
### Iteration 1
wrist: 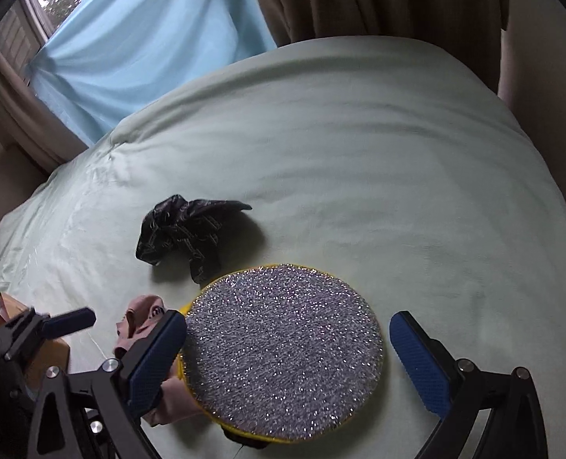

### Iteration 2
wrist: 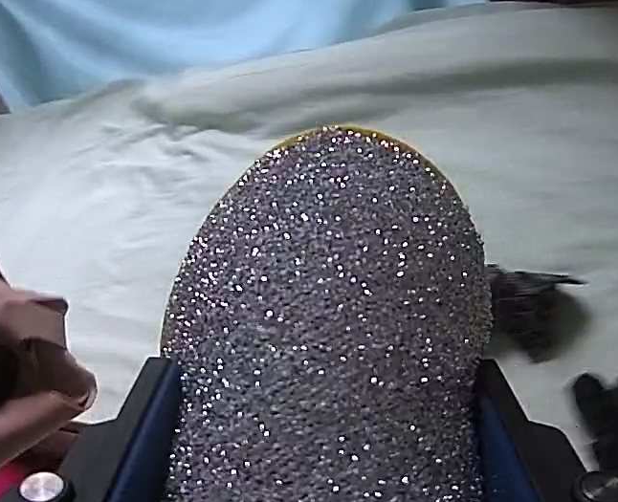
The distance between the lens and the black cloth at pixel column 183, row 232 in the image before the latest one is 0.175 m.
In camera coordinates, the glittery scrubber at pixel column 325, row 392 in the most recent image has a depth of 0.100 m.
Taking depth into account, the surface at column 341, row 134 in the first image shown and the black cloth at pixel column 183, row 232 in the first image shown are 0.173 m apart.
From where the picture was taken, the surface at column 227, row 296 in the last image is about 0.118 m away.
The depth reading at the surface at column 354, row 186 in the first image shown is 0.184 m.
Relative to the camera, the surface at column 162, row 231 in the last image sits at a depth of 0.656 m.
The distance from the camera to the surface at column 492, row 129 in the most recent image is 0.579 m.
